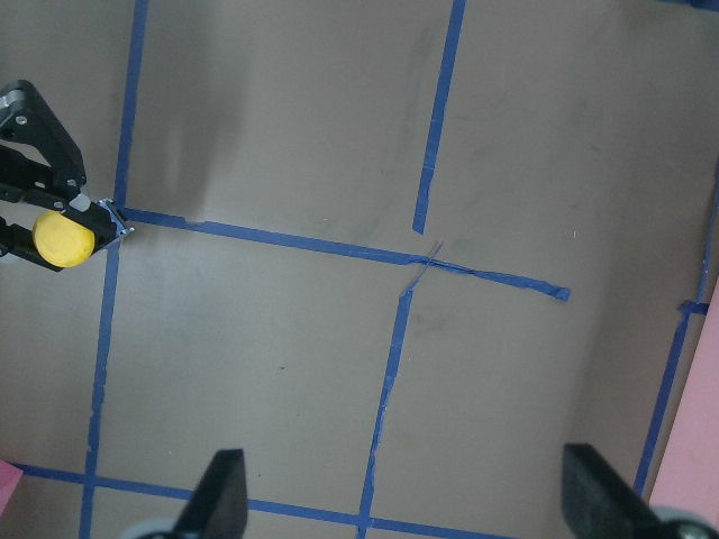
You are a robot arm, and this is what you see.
The straight-line distance between the surface at (269, 194) and the surface at (61, 307) is 7.8 in.
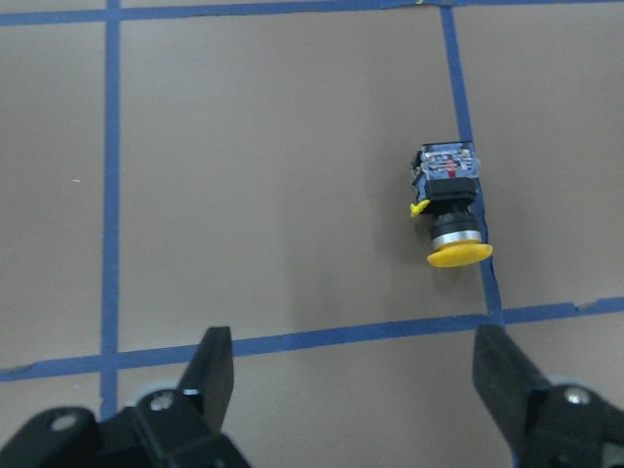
The straight-line distance between the surface at (132, 35) and the surface at (337, 332) is 9.8 in.
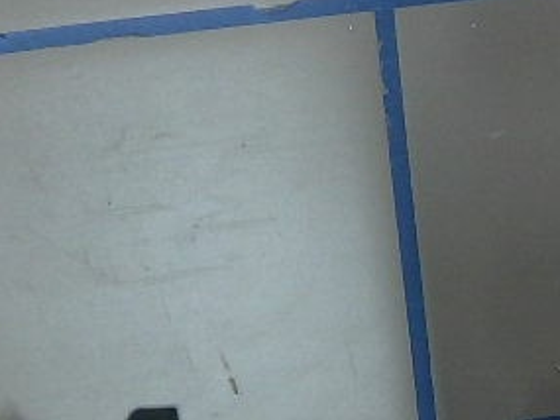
The straight-line distance between the surface at (177, 293) and the surface at (28, 134) is 4.3 in.
